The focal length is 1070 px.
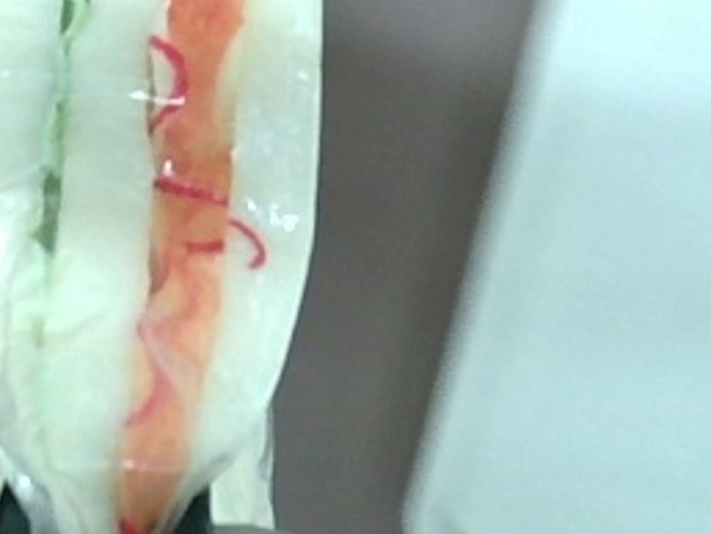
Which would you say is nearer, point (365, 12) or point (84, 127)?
point (84, 127)

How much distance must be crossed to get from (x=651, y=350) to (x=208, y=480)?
10.13 inches

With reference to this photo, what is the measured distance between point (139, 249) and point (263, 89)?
1.05 inches

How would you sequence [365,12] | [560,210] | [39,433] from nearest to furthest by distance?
[39,433]
[365,12]
[560,210]

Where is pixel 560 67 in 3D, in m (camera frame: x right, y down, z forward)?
(0.060, -0.060, 0.324)

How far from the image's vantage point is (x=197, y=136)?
0.135 meters

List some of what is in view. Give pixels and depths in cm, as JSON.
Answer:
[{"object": "sandwich", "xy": [139, 229], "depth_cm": 13.1}]

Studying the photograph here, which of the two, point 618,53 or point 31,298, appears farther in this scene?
point 618,53

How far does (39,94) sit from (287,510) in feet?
0.884

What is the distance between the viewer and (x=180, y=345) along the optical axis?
129 millimetres

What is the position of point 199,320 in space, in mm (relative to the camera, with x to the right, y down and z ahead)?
(-19, 6, 130)

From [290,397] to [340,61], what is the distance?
0.379ft

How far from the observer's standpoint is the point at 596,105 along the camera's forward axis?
33.0 centimetres

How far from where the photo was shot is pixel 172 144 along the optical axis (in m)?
0.134

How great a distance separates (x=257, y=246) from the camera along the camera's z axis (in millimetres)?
133

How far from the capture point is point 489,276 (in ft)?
1.145

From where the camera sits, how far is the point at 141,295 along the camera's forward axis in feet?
0.424

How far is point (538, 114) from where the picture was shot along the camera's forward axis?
330mm
